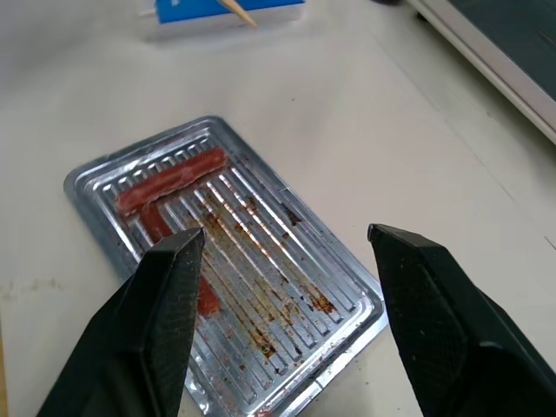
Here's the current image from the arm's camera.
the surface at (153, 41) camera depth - 35 centimeters.
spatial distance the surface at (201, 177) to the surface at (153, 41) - 18 centimeters.
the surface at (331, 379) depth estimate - 22 centimeters.
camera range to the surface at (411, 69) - 38 centimeters.
